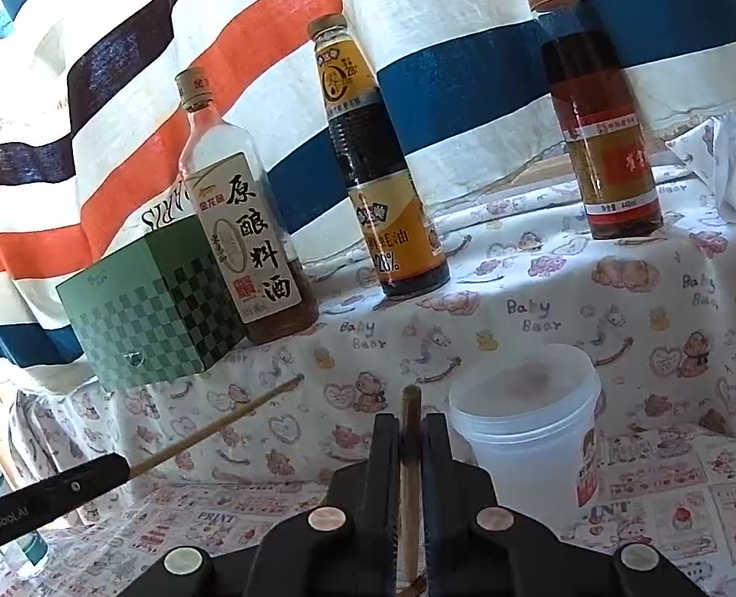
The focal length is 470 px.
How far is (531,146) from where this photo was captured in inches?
12.70

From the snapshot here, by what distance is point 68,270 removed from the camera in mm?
514

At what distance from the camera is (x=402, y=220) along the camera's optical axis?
1.176 ft

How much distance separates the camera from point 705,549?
18.8 cm

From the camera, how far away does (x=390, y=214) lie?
14.07 inches

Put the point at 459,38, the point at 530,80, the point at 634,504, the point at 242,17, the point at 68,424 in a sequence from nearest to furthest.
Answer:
the point at 634,504 → the point at 459,38 → the point at 530,80 → the point at 242,17 → the point at 68,424

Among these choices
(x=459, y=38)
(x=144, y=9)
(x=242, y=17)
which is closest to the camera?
(x=459, y=38)

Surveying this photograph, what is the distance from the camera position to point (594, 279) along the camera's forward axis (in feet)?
0.968

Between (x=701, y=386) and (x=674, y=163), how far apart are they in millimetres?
213

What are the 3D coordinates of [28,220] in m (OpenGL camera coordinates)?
(-0.453, 0.104, -0.493)

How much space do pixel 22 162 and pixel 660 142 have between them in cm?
74.7

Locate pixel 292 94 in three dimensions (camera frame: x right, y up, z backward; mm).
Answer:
(-69, 180, -382)

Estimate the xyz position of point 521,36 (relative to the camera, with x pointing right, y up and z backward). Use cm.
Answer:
(11.7, 20.7, -31.1)

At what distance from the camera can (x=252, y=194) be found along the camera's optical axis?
0.374m

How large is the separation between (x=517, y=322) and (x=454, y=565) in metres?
0.268

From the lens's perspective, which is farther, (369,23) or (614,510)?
(369,23)

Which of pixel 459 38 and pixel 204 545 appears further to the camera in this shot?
pixel 204 545

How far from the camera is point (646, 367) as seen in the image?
29.9cm

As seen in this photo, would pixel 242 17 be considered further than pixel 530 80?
Yes

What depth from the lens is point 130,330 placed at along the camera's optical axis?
0.406 meters

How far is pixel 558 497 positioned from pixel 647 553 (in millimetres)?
224

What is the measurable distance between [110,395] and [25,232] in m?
0.247

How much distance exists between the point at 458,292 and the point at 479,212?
11.8 cm
